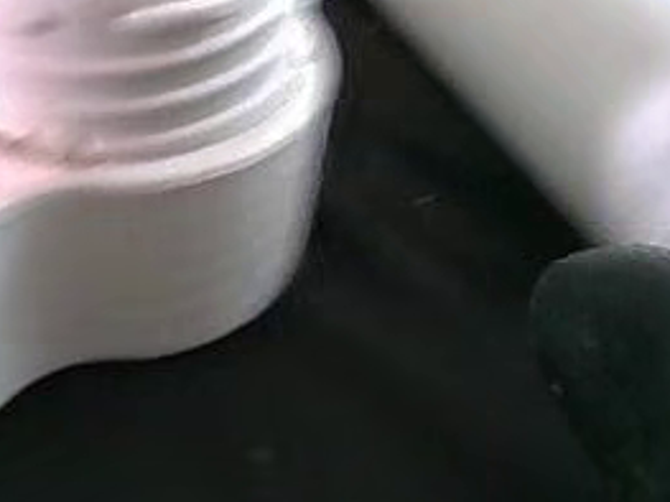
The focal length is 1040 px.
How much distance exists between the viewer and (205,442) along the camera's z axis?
13.5 centimetres

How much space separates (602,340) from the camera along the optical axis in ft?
0.289

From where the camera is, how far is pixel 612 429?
3.42 inches

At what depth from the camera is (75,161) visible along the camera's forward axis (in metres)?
0.117

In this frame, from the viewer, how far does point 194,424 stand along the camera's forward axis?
0.137 m
